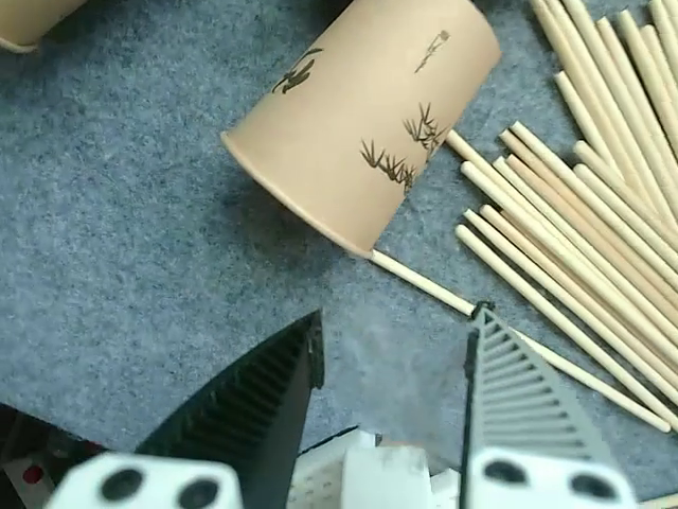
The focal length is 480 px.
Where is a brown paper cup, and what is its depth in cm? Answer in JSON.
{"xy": [340, 138], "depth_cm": 14.5}
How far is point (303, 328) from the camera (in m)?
0.129
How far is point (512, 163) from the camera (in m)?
0.209
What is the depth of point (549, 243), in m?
0.217
